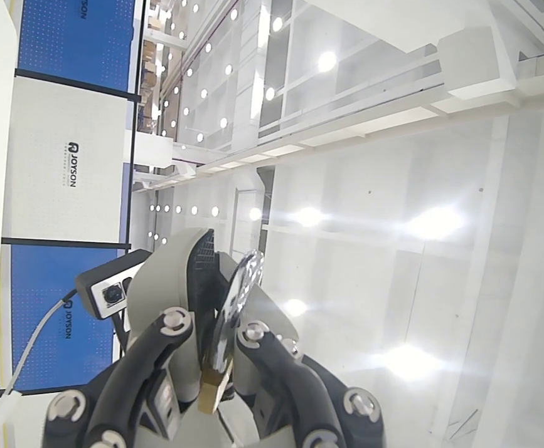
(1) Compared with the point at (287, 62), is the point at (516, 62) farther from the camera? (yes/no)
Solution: No.
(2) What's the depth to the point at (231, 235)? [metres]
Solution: 11.92 m.
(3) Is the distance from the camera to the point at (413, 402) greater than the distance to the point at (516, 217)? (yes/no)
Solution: Yes.
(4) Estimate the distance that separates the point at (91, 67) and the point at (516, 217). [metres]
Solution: 6.86 m.
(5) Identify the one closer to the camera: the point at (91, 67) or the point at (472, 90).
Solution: The point at (91, 67).
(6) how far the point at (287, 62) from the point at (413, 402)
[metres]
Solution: 10.36 m.
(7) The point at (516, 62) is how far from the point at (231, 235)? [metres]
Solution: 9.29 m.
